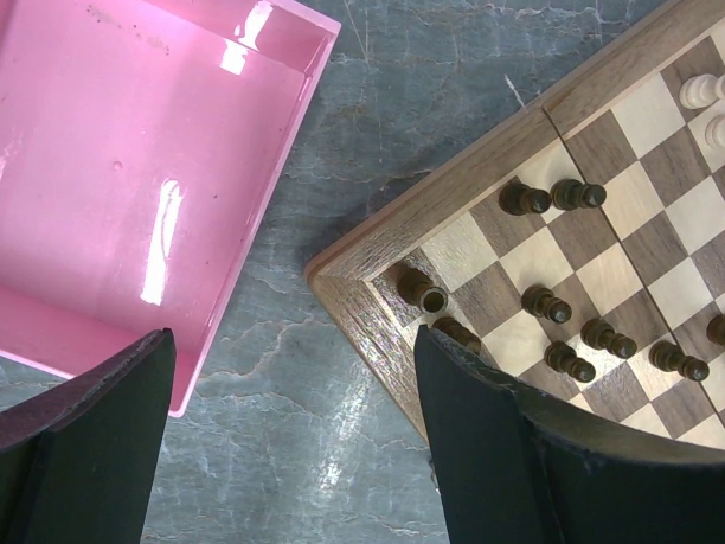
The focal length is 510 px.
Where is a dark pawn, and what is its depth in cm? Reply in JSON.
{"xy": [563, 359], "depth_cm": 26.1}
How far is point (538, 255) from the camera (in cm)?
26.2
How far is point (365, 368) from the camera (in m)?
0.293
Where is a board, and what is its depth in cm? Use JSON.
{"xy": [653, 263], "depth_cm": 26.9}
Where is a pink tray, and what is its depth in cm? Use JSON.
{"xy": [77, 119], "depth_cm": 25.1}
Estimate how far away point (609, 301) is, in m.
0.271
